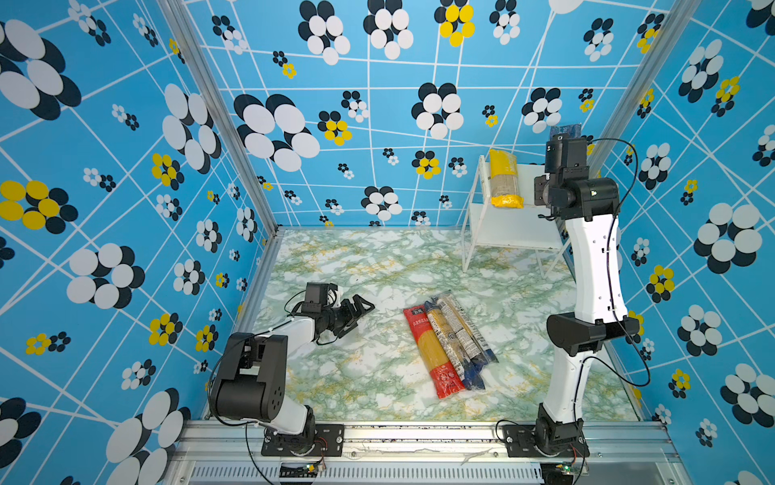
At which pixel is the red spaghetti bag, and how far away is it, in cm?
(441, 372), 82.5 cm
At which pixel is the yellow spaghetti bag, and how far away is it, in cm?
(505, 192), 80.0 cm
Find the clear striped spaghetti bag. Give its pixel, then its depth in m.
(471, 342), 0.886 m
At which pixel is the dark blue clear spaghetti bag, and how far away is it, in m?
(463, 362), 0.832 m
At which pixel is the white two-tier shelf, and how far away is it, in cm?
(514, 229), 104.3 cm
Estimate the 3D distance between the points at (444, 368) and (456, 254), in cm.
45.9
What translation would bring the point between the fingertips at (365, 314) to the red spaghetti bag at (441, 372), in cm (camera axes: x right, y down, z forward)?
22.4, 14.0, -10.2
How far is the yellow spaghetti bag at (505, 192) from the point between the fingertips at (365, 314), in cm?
54.2
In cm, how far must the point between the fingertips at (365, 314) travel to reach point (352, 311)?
10.2
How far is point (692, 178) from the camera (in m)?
0.695
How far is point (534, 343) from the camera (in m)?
0.915
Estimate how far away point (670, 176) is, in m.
0.757
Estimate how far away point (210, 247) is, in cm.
87.4
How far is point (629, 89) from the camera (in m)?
0.836
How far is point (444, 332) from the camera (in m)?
0.888
